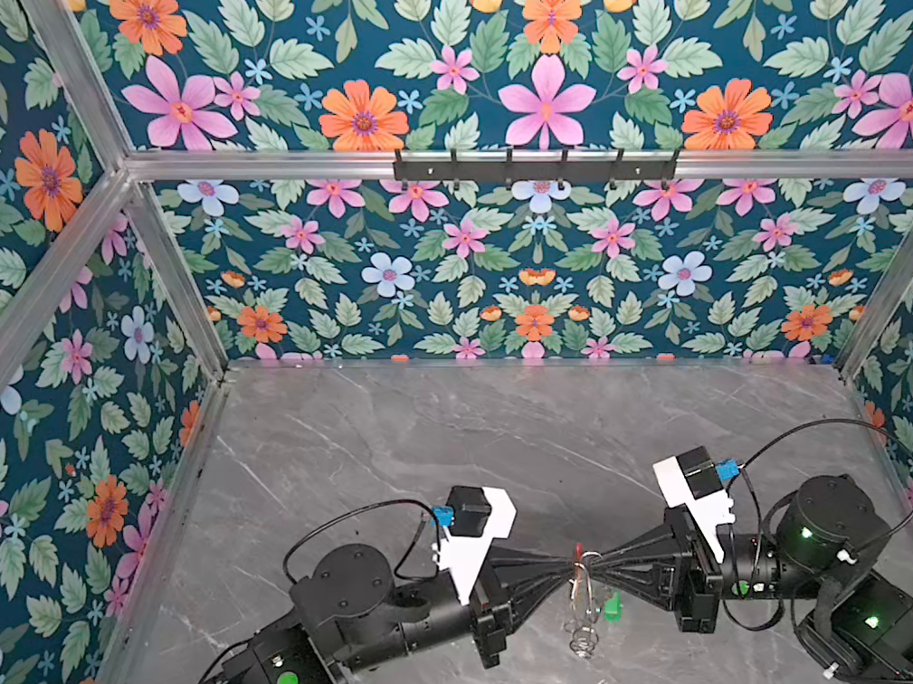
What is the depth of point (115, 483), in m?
0.97
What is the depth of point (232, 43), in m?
0.84
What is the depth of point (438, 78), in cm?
86.8
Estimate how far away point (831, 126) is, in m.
0.92
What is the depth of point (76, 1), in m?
0.80
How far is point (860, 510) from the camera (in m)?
0.51
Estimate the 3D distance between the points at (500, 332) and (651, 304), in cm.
27.5
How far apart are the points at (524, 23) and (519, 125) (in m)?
0.13
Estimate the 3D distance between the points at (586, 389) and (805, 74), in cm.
57.2
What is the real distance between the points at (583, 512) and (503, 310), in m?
0.39
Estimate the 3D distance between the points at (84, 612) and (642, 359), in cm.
98.5
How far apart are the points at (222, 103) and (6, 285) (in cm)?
35.7
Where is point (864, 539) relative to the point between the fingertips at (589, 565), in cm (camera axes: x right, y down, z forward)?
18.9, -4.0, -9.9
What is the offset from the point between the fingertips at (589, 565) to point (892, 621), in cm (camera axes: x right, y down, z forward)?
23.0, 3.0, -6.4
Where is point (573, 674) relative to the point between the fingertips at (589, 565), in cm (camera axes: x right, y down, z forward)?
1.8, 20.7, 29.4
